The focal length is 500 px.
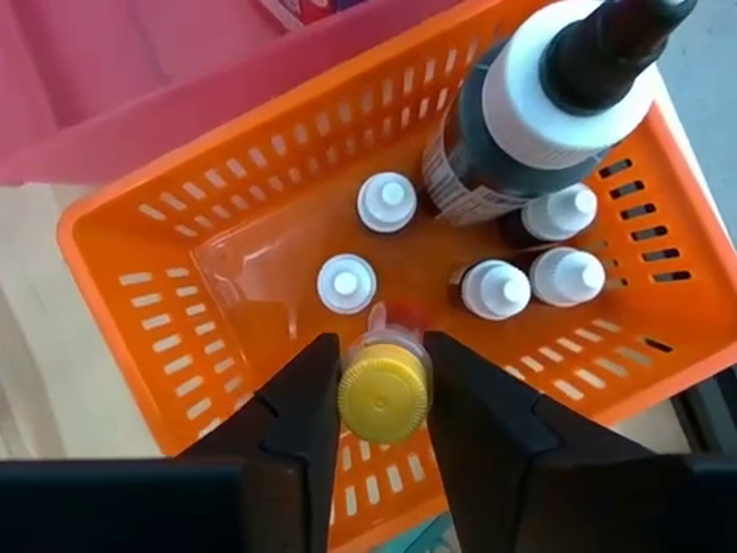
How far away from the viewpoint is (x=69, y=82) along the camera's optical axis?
0.182 metres

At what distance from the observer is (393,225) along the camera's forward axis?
14.7 cm

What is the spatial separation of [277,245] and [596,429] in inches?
5.33

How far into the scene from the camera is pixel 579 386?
0.146 meters

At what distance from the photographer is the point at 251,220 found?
181 millimetres

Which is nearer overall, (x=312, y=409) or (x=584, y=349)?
(x=312, y=409)

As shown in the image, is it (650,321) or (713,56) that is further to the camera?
(713,56)

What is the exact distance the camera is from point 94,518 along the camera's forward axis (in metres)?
0.035

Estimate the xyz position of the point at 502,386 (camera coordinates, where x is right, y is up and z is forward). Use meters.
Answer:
(0.021, -0.017, 0.079)

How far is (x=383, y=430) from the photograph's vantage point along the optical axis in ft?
0.284

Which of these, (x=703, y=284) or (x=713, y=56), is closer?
(x=703, y=284)

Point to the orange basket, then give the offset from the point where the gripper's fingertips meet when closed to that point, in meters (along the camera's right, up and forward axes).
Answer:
(240, 269), offset (-0.052, 0.020, 0.072)

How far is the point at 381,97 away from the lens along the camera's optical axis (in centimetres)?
14.6

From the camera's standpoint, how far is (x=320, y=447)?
73 millimetres

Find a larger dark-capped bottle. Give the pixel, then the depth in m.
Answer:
(530, 106), 0.090 m

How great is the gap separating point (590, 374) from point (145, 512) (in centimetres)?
14.1

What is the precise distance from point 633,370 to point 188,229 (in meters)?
0.142

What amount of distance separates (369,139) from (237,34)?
0.068 meters

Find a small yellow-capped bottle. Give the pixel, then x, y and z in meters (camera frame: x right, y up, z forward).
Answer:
(384,383), at (0.003, -0.018, 0.086)

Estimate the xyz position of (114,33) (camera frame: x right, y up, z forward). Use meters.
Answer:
(-0.096, 0.092, 0.183)
